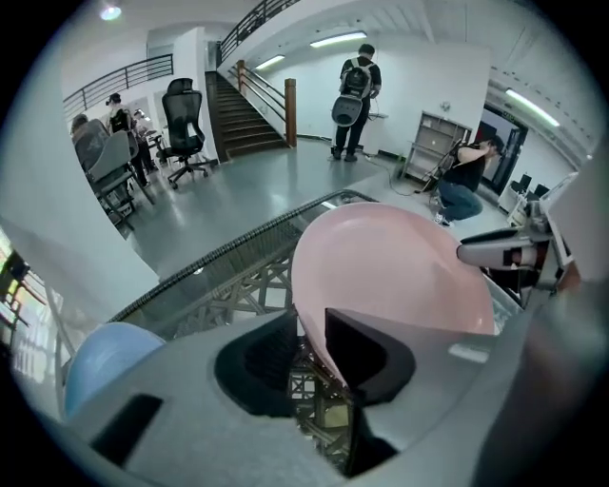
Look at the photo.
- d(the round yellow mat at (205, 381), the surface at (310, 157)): no round yellow mat in view
- the surface at (324, 133)-the pink plate at (390, 271) closer to camera: the pink plate at (390, 271)
